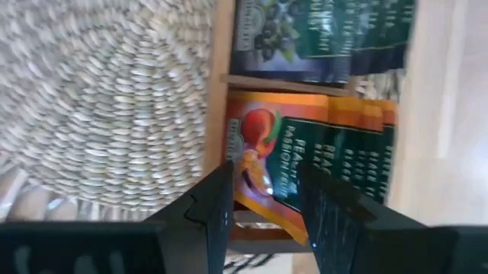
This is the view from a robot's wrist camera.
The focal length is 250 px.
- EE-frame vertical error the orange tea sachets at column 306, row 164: 0.009 meters up
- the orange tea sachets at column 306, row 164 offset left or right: 0.015 meters right
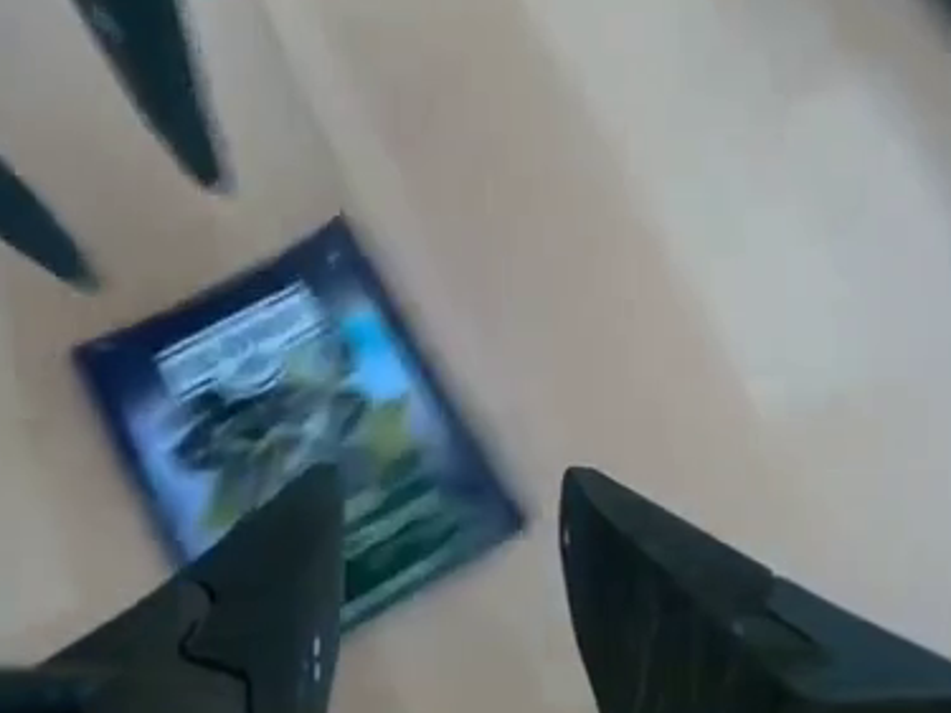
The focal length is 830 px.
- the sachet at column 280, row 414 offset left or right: 0.031 meters left
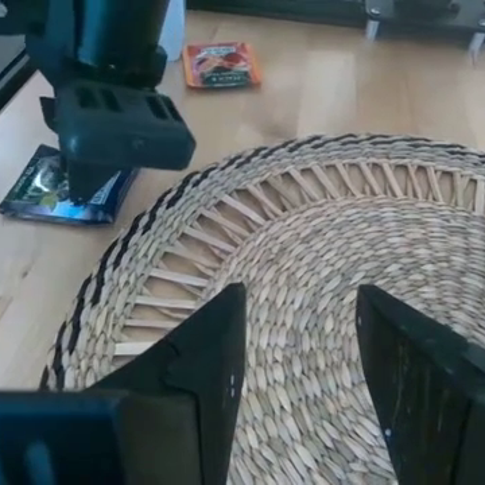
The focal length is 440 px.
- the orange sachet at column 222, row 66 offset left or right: 0.047 meters left
